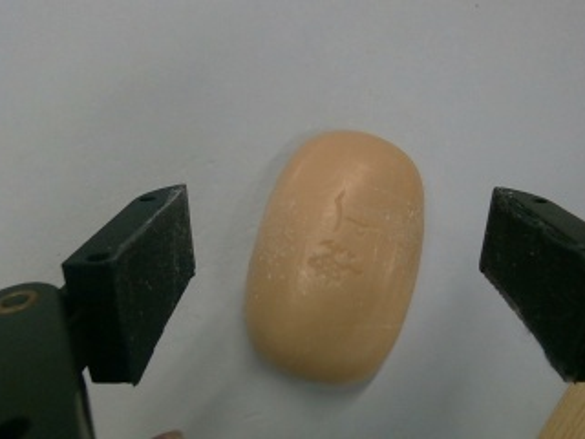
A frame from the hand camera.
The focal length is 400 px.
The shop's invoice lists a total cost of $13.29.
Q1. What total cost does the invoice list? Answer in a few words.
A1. $13.29

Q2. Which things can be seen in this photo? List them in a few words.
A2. Soap bar, black gripper jaws, wood-like edge

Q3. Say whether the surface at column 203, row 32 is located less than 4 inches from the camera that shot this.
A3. nope

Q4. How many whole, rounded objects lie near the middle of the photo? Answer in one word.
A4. One

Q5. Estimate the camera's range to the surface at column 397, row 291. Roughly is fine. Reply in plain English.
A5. Roughly 5 inches.

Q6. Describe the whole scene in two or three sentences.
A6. A tan, rounded bar of soap with worn markings lies on a plain pale surface. Black gripper jaws reach in from the left and right on either side of it. A light-brown, wood-like edge shows in the bottom right corner.

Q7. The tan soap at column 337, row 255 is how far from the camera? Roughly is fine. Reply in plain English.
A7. The depth is 5 inches.

